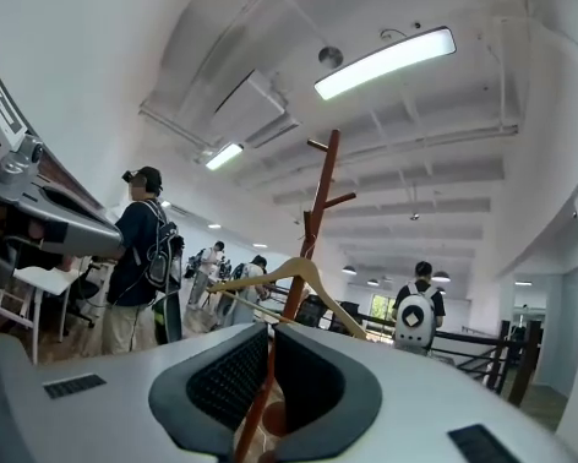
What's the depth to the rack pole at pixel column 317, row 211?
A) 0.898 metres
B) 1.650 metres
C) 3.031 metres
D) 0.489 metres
D)
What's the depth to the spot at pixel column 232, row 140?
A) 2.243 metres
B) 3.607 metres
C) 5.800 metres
A)
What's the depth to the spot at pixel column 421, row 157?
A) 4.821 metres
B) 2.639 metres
B)
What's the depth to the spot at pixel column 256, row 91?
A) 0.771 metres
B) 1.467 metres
B)
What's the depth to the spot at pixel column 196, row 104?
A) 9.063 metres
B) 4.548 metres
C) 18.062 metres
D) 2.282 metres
D)
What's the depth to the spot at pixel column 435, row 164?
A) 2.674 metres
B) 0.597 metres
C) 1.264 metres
A)
